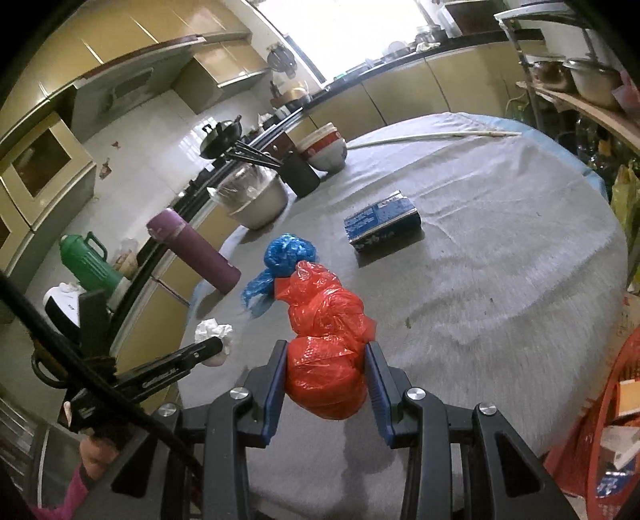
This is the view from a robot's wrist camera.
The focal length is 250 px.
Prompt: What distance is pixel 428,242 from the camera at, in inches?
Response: 10.5 in.

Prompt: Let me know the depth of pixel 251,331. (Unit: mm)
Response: 358 mm.

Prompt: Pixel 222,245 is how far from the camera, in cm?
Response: 80.2 cm.

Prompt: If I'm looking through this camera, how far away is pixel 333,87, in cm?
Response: 123.6 cm.

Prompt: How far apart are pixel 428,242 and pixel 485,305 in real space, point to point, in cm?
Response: 11.0 cm.

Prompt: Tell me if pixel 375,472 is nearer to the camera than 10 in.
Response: Yes.

